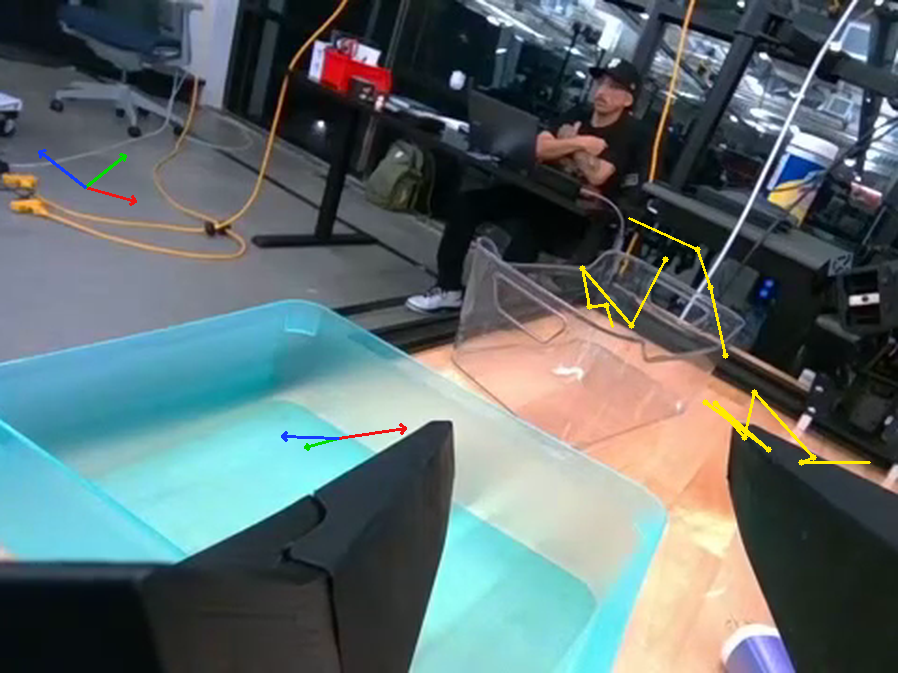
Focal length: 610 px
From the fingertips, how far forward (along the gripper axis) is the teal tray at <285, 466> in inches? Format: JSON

{"result_in": 7.8}

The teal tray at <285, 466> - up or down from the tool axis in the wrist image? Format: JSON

{"result": "down"}

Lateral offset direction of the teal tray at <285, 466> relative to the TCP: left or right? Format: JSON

{"result": "left"}

